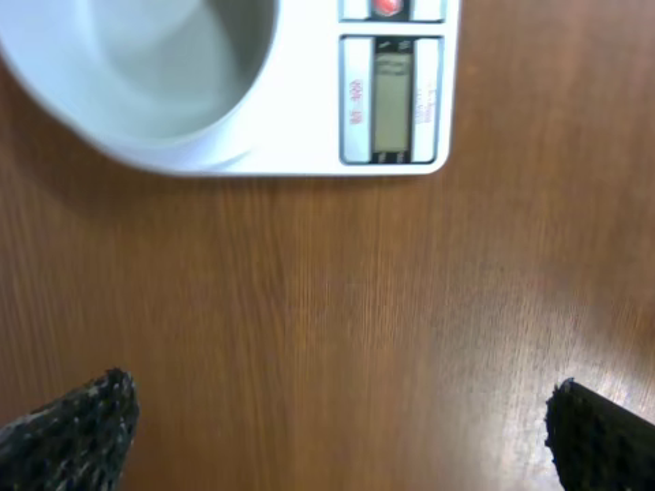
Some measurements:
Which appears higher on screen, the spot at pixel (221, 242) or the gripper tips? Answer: the spot at pixel (221, 242)
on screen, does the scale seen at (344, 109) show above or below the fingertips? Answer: above
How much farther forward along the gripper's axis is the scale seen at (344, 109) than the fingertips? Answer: 180 millimetres
